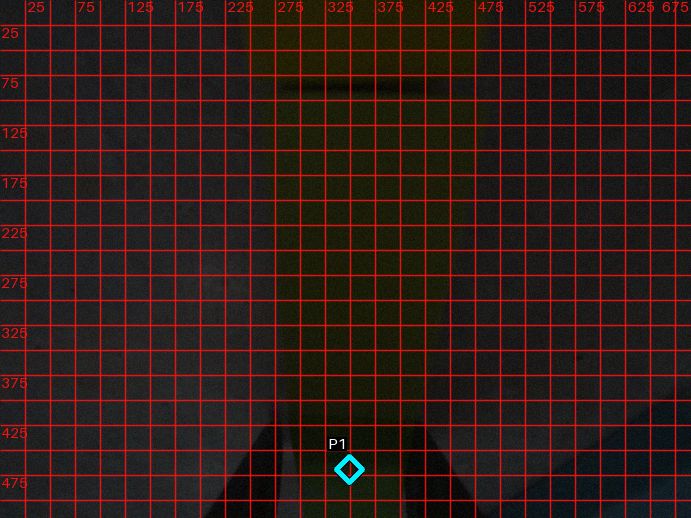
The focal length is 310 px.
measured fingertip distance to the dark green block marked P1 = 1.6 cm.
